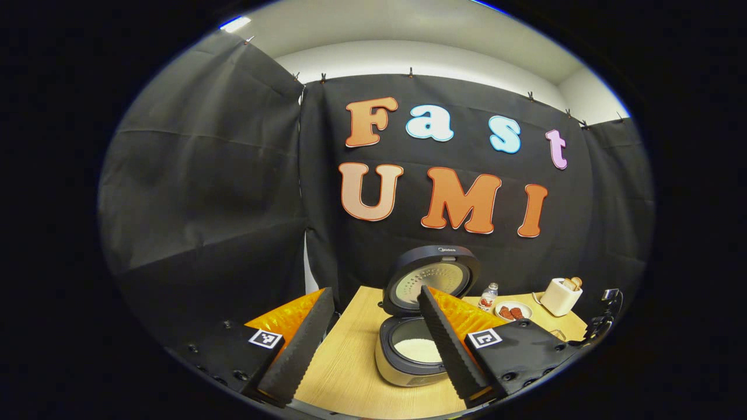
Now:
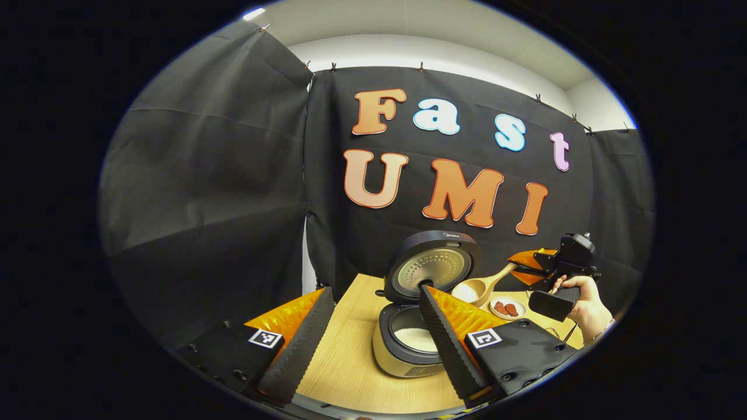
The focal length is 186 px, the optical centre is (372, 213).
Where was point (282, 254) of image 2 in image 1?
[284, 270]
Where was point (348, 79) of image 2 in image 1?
[339, 90]
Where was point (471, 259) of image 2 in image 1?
[469, 272]
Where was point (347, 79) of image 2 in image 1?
[337, 89]
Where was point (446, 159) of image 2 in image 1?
[442, 167]
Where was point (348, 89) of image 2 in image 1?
[339, 100]
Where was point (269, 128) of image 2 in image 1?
[262, 145]
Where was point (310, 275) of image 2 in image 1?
[313, 288]
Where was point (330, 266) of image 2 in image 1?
[332, 280]
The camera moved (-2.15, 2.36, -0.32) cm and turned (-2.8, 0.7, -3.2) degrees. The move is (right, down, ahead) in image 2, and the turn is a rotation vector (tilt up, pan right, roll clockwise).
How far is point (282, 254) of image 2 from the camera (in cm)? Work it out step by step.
Same point in image 1: (284, 270)
Lens distortion: too large to triangulate
Depth by eye ≈ 86.6 cm
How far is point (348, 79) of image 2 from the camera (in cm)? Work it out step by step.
Same point in image 1: (339, 90)
Lens distortion: too large to triangulate
Depth by eye ≈ 83.7 cm
